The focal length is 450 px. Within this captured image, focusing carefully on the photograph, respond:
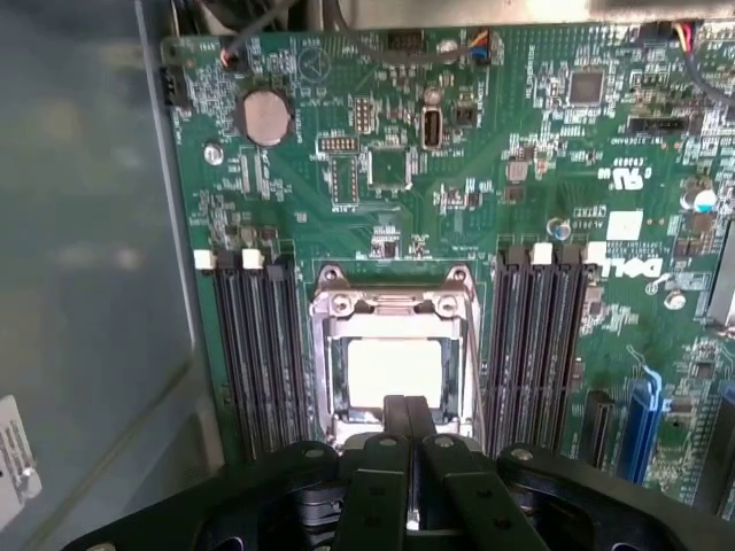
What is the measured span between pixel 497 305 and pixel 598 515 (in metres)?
0.116

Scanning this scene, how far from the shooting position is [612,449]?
0.221 m

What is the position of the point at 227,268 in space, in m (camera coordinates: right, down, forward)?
(-0.056, -0.005, 0.183)

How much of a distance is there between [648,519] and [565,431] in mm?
152

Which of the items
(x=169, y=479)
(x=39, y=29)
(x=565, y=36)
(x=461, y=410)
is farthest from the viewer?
(x=461, y=410)

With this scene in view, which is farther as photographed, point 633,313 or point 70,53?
point 633,313

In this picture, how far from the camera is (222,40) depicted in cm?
17.0

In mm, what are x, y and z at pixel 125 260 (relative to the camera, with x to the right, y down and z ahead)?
(-85, -7, 158)

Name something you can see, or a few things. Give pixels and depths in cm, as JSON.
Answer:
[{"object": "cpu cover", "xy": [391, 305], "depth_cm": 19.7}]

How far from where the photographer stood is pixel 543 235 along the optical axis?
0.187 meters

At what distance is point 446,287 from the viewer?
0.195 m

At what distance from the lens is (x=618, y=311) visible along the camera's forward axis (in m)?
0.195

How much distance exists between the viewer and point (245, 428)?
8.97 inches

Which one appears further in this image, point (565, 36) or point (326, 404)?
point (326, 404)

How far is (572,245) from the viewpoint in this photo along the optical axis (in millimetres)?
169

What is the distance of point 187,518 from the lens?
0.079 meters

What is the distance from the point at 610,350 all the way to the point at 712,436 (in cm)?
7.1

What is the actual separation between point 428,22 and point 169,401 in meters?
0.186
